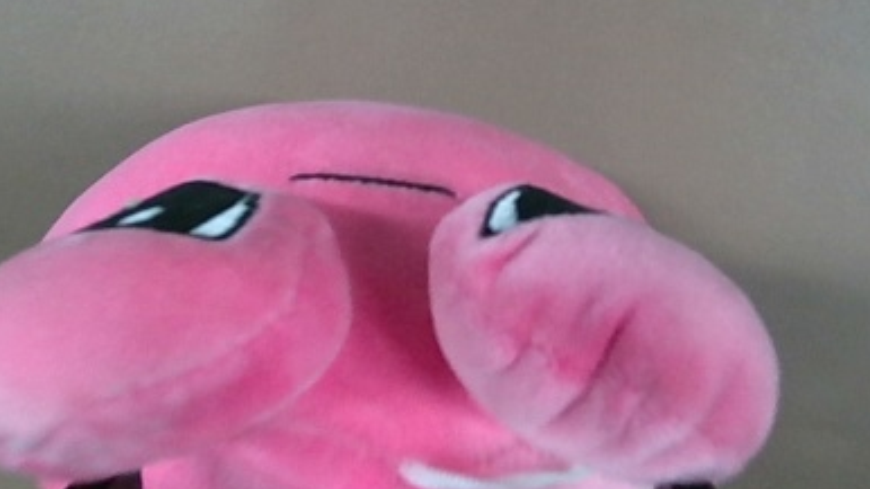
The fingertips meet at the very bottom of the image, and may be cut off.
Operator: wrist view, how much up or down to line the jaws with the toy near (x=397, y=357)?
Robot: up by 1.1 centimeters
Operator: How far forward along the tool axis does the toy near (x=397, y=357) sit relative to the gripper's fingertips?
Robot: roughly 3.9 centimeters
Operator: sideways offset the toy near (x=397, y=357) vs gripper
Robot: left by 0.4 centimeters
